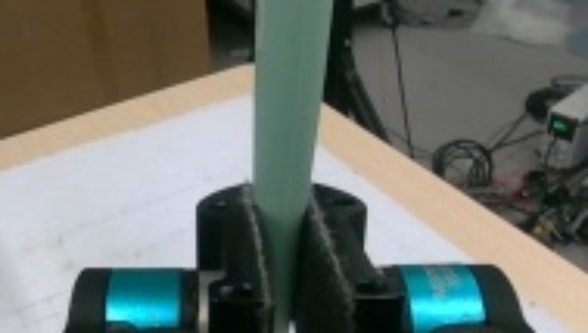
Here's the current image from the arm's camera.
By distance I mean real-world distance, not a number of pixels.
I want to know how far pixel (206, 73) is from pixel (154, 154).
Approx. 1.60 meters
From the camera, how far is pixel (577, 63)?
Approx. 2.28 meters
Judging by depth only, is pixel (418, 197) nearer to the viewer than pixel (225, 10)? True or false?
True
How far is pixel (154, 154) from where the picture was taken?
Approx. 0.66 meters
